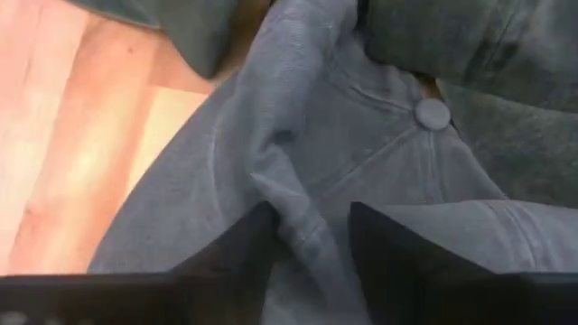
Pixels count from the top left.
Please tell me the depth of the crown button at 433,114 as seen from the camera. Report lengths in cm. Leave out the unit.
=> 15.2
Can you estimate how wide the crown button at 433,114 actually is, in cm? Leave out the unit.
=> 1.9
